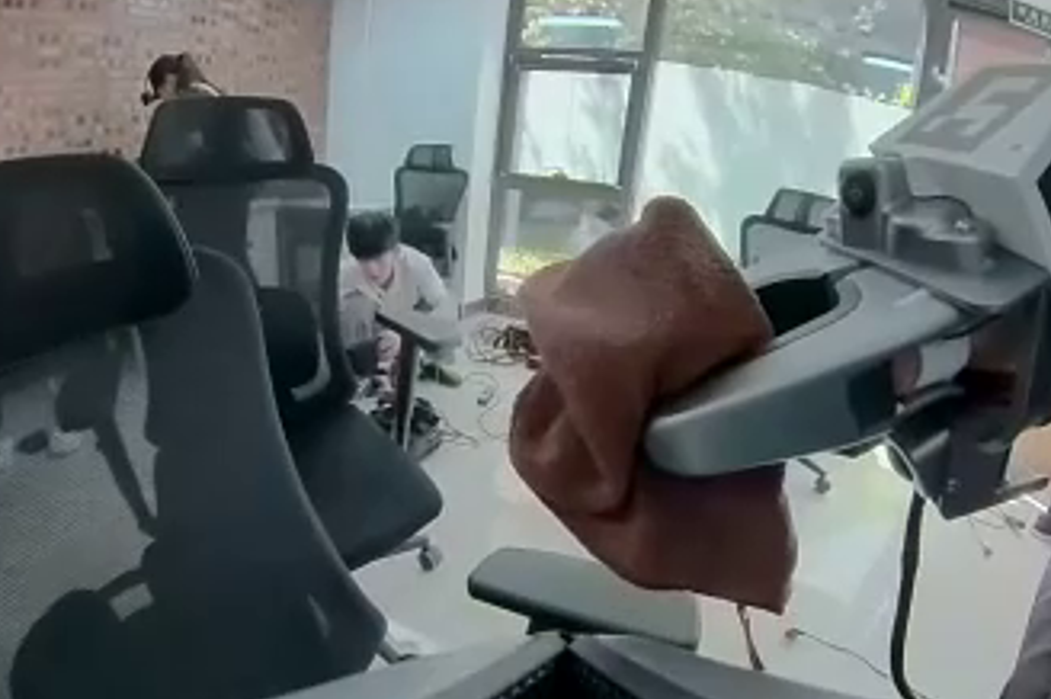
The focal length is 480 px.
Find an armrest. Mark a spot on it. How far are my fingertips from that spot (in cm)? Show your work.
Where the fingertips would meet: at (601, 627), depth ≈ 11.0 cm
Armrest: at (584, 597), depth ≈ 46.8 cm
Ahead = object depth − fingertip depth = 46.8 − 11.0 = 35.8 cm
Right of the fingertips ≈ 0.9 cm
Down from the fingertips ≈ 14.2 cm
Straight-line distance = √(ahead² + right² + down²) = √(35.8² + 0.9² + 14.2²) = 38.5 cm
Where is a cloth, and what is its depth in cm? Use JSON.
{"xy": [632, 412], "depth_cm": 13.8}
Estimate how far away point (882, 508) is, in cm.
186.4
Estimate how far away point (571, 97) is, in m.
2.860
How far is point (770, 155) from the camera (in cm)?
261.8
